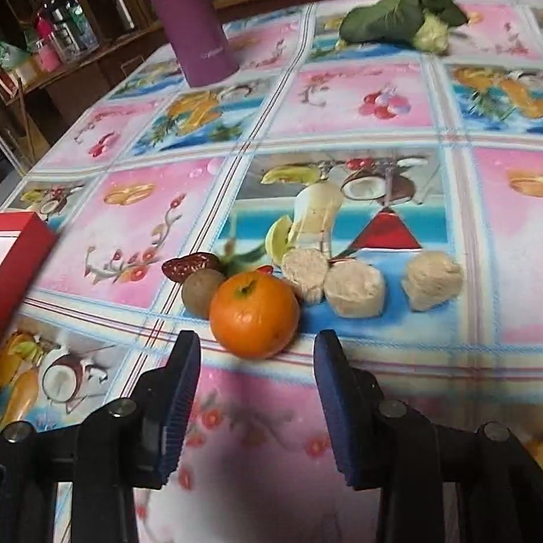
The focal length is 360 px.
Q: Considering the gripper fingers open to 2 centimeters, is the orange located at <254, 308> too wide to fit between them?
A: Yes
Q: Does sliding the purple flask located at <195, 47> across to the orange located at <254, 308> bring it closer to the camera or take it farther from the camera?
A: Closer
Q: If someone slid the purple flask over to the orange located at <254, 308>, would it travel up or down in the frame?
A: Down
